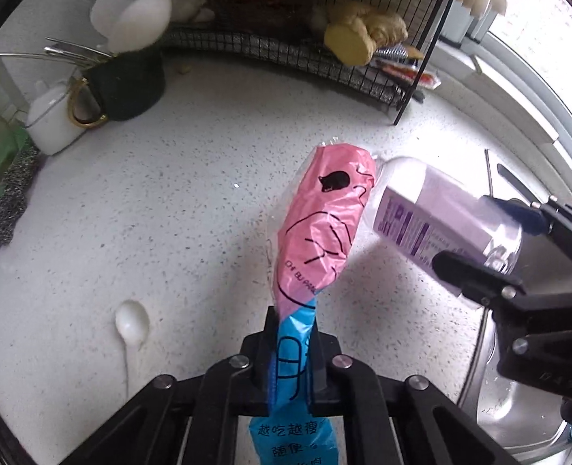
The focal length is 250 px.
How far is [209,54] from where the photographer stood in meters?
0.267

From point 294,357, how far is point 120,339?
0.144 m

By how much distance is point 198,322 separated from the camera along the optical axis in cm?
15.0

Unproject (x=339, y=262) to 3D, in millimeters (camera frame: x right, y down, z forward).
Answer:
(18, 10, 83)

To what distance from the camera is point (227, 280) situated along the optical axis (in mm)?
163

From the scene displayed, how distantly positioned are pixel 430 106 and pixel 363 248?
24.5 centimetres

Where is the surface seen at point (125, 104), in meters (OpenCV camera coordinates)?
(-0.176, -0.143, 0.203)

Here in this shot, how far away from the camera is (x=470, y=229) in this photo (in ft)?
0.378

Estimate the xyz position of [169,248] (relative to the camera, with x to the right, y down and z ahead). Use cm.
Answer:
(-8.6, 1.1, 16.8)

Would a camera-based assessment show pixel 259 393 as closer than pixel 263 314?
Yes

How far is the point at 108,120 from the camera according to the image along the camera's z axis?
0.211 m

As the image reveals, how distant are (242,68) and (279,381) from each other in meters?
0.315

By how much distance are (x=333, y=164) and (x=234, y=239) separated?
0.099 meters

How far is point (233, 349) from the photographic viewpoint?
146 mm

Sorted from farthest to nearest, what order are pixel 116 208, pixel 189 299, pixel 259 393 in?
pixel 116 208
pixel 189 299
pixel 259 393

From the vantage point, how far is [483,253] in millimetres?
109

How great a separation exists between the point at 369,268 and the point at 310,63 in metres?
0.213

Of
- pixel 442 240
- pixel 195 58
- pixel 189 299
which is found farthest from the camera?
pixel 195 58

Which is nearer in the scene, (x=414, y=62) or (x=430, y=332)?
(x=430, y=332)

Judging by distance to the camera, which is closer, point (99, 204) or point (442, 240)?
point (442, 240)

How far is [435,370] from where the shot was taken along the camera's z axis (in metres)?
0.146

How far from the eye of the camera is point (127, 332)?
0.142 meters

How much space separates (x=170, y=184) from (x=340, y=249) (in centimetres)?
16.1
